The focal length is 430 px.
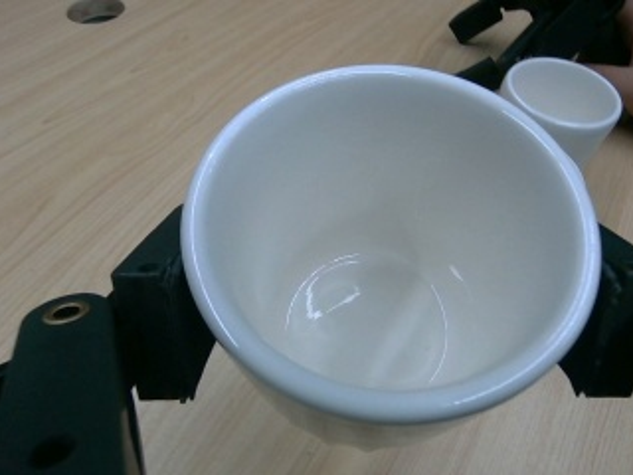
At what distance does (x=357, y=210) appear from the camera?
120mm

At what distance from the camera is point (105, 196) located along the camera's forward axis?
27.2 centimetres

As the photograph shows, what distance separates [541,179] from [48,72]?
1.258 feet

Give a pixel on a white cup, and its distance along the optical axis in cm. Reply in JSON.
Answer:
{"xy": [390, 246], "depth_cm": 12.6}

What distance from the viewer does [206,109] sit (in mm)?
321

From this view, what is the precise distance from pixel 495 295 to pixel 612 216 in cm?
22.5

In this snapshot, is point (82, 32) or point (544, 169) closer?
point (544, 169)

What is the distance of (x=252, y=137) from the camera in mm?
95

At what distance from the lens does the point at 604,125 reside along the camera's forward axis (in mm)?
212

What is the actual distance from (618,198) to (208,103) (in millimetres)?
296

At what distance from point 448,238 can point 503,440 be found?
12.7cm

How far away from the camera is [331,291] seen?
4.89 inches

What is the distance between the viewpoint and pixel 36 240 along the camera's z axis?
0.829 feet

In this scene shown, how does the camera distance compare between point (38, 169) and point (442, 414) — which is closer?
point (442, 414)

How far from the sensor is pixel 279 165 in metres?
0.103

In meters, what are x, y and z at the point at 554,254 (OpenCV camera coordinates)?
(0.048, 0.003, 0.083)

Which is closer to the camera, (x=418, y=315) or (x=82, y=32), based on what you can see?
(x=418, y=315)

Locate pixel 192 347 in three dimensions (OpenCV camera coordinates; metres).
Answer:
(-0.024, 0.021, 0.084)
